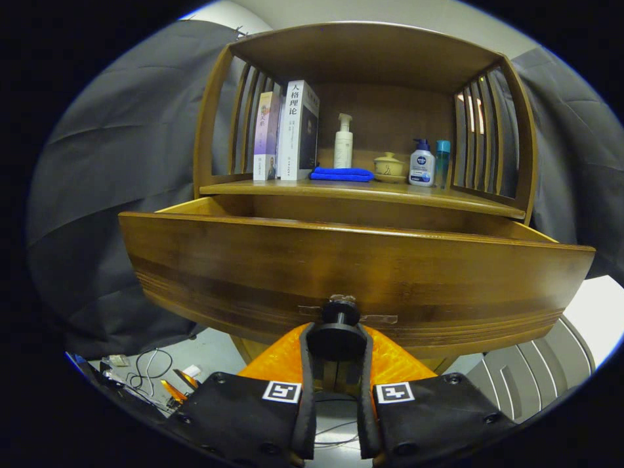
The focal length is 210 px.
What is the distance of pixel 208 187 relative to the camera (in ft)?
1.10

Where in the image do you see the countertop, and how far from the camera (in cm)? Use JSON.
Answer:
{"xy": [480, 202], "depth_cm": 24.4}

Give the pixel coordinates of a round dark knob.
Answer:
(339, 331)

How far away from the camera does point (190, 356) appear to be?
735mm

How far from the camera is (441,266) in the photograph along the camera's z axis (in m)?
0.12

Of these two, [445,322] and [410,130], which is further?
[410,130]

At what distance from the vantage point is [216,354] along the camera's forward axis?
2.557ft

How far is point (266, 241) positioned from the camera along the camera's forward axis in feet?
0.47

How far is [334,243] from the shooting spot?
132mm

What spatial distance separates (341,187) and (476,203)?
0.20 m

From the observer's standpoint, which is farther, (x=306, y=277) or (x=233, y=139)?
(x=233, y=139)

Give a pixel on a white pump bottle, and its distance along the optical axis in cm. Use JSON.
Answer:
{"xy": [344, 143], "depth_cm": 47.6}

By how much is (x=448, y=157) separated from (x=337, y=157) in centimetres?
27.7

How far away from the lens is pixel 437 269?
0.12 metres

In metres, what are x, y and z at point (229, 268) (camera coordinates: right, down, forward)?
(-0.065, 0.030, 0.158)

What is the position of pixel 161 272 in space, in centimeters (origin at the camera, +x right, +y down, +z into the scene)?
(-16.3, 4.4, 18.4)

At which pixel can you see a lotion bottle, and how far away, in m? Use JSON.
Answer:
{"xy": [421, 165], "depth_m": 0.452}

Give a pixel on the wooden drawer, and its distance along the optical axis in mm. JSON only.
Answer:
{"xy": [350, 272], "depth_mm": 136}

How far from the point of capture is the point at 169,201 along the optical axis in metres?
0.73

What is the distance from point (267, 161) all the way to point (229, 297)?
0.36m

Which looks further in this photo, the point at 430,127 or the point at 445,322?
the point at 430,127

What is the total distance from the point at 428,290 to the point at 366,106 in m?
0.62

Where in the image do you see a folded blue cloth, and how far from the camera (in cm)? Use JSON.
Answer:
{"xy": [341, 174], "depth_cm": 44.8}
